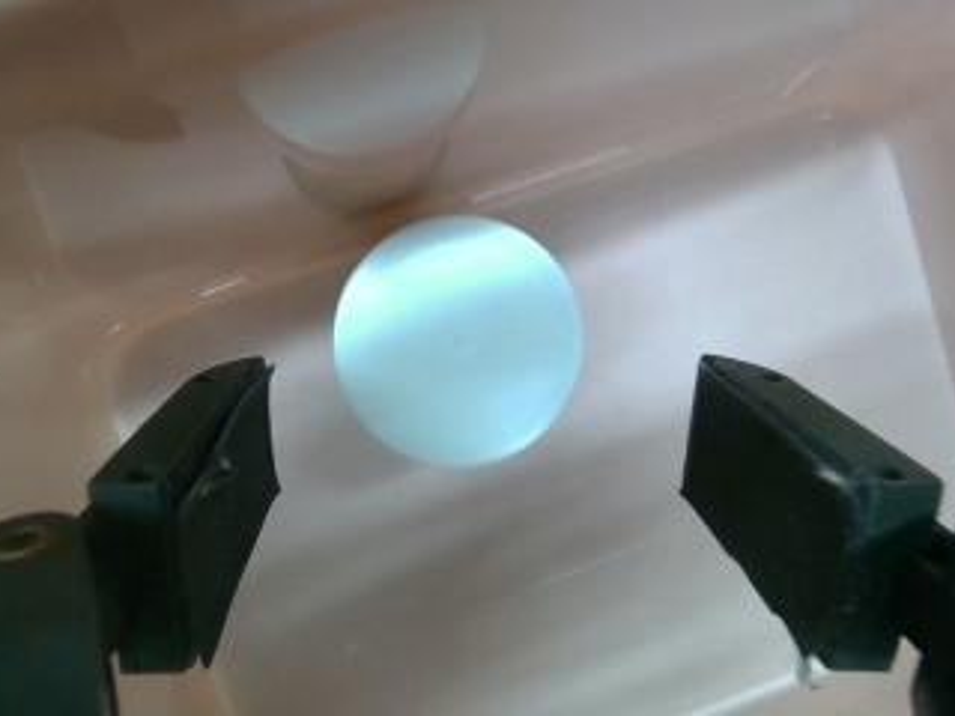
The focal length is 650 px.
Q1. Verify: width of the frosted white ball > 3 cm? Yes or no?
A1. Yes

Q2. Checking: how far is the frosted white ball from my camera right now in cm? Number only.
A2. 10

